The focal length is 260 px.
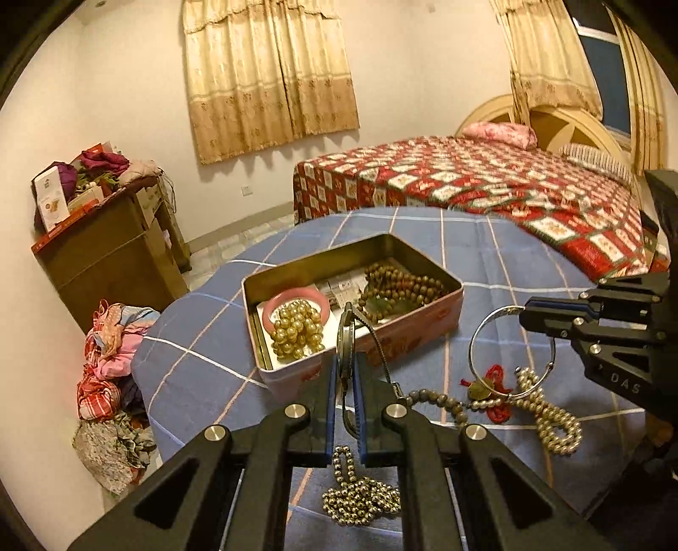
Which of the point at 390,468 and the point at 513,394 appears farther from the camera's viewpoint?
the point at 513,394

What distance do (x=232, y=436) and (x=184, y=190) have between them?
2.304 metres

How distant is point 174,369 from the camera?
234 millimetres

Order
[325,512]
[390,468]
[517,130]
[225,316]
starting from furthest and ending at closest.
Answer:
[517,130] > [225,316] > [390,468] > [325,512]

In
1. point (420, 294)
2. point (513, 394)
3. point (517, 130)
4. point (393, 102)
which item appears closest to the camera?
point (513, 394)

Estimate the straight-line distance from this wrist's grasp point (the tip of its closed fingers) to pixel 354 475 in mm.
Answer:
95

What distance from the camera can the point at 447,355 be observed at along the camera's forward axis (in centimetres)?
22.5

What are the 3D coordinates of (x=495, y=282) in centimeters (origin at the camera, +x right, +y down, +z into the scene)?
(20.0, -1.3, 29.6)

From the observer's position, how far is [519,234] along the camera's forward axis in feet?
1.189

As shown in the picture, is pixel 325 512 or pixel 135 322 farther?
pixel 135 322

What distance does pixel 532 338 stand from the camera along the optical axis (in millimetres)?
216

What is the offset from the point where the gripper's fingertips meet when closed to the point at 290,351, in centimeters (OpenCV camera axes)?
(-4.8, 2.1, 10.9)

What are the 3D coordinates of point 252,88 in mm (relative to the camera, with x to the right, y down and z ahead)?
(-725, -1649, 1545)

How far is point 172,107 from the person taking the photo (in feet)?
4.372

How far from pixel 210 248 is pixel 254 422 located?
2.202 meters

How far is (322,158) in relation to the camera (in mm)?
1304

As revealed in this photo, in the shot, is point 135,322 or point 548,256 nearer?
point 548,256

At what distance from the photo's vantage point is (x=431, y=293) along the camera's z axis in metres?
0.246

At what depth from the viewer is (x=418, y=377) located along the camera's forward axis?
0.698 ft

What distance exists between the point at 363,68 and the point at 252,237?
2038mm

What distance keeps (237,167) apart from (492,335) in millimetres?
2278

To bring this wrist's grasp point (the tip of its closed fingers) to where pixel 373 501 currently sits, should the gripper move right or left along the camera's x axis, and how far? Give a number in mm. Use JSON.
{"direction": "right", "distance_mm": 20}

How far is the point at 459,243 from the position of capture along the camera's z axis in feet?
1.241

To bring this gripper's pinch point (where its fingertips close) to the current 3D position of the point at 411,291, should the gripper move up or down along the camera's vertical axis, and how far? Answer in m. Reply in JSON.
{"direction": "up", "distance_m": 0.035}

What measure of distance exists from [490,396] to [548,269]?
23.7 cm

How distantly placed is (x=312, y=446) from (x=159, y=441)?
0.213 m

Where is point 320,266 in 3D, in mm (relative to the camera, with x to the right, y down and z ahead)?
(-26, -32, 329)
